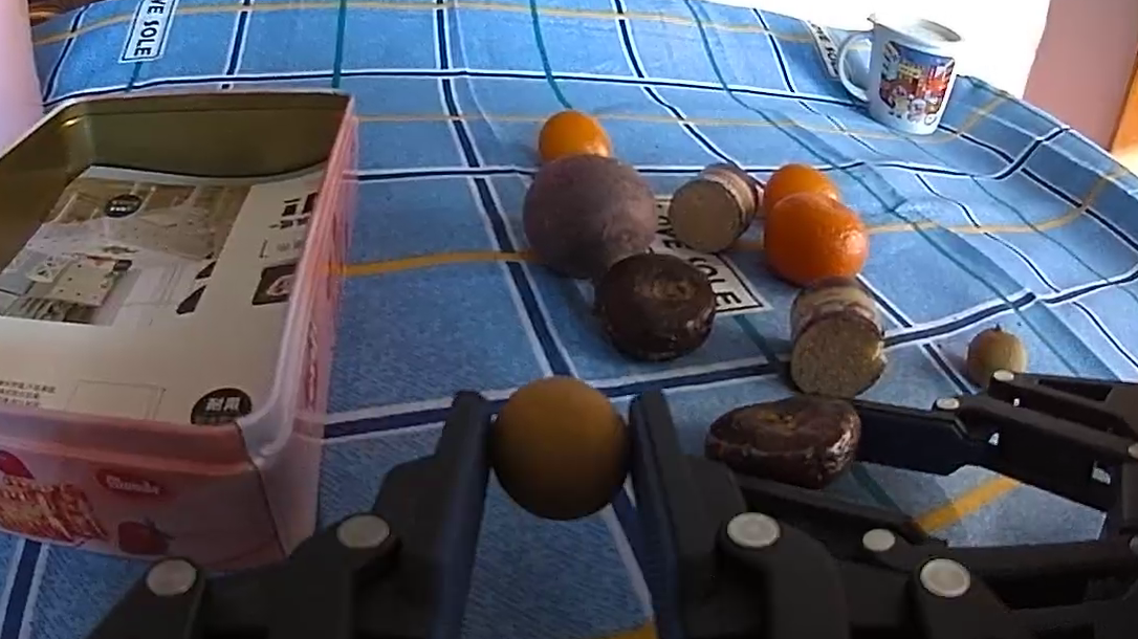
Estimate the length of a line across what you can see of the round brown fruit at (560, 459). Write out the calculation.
True span ≈ 2.6 cm
Opposite edges: (560, 377), (560, 520)
Span in the image = 520 - 377 = 143 px
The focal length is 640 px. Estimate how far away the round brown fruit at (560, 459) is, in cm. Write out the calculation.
Distance from the camera = focal length * true span / span in the image = 640 * 2.6 / 143 = 11.6 cm
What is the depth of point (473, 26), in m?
0.48
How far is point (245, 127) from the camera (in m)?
0.26
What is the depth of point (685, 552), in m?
0.08
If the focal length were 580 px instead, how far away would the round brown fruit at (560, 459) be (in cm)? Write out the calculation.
Distance from the camera = focal length * true span / span in the image = 580 * 2.6 / 143 = 10.5 cm
